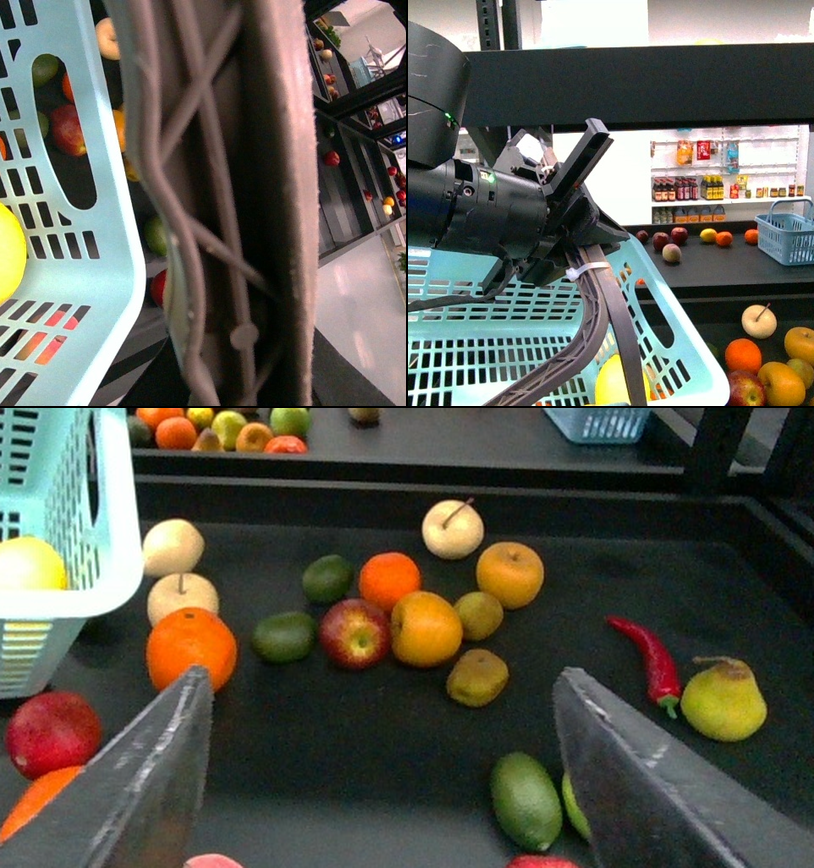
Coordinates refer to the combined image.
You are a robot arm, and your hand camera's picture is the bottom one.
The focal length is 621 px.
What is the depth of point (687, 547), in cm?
93.1
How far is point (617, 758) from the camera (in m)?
0.081
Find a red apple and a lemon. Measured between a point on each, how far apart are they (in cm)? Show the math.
Red apple: pixel (357, 633), depth ≈ 67.5 cm
Lemon: pixel (17, 569), depth ≈ 43.4 cm
Difference across the image ≈ 26.1 cm
Depth difference = 67.5 - 43.4 = 24.1 cm
Straight-line distance = √(difference across the image² + depth difference²) = √(26.1² + 24.1²) = 35.5 cm
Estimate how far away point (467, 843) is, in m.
0.523
